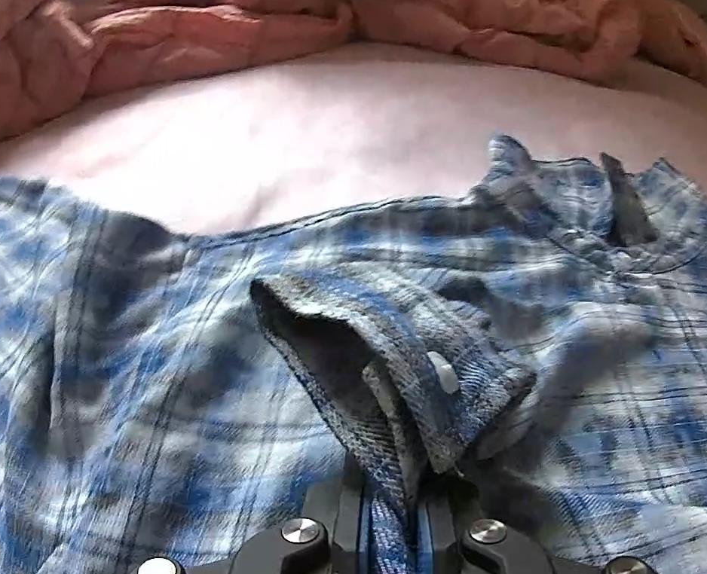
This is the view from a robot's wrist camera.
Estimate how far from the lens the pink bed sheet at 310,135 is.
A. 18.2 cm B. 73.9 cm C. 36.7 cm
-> C.
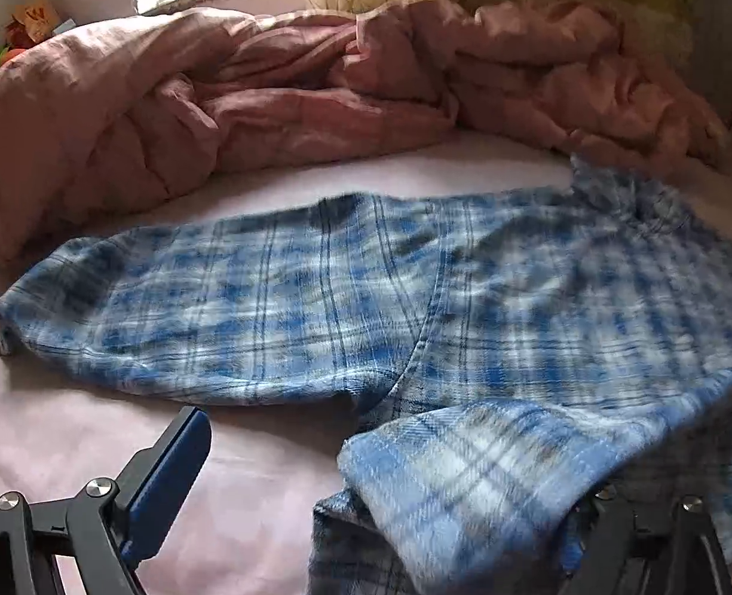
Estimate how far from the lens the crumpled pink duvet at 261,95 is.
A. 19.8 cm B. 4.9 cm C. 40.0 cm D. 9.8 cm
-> C.
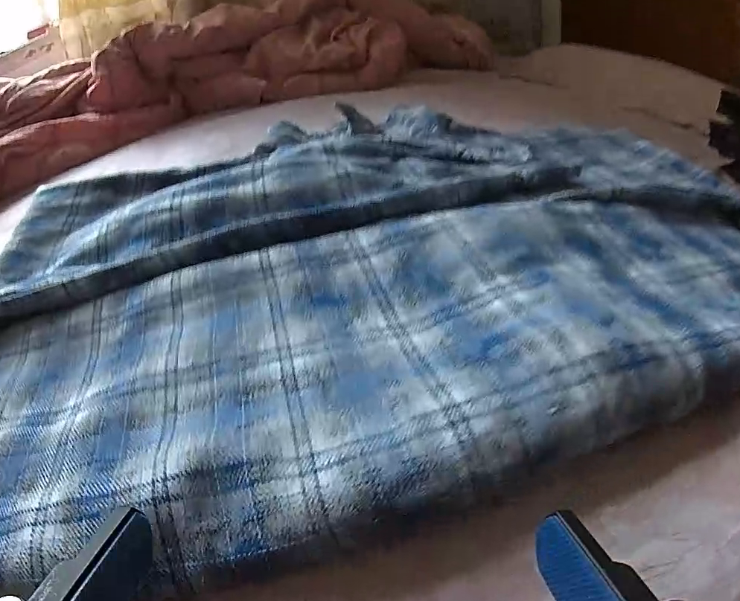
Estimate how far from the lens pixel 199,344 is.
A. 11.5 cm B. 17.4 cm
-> B.
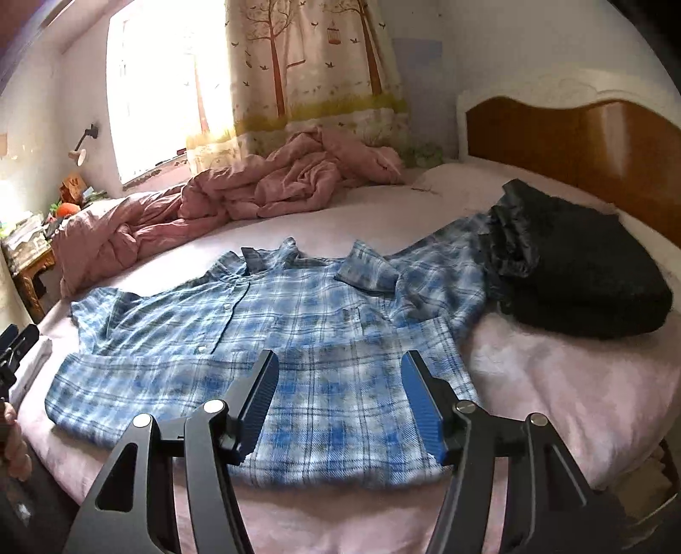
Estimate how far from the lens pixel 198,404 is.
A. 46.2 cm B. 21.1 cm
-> B.
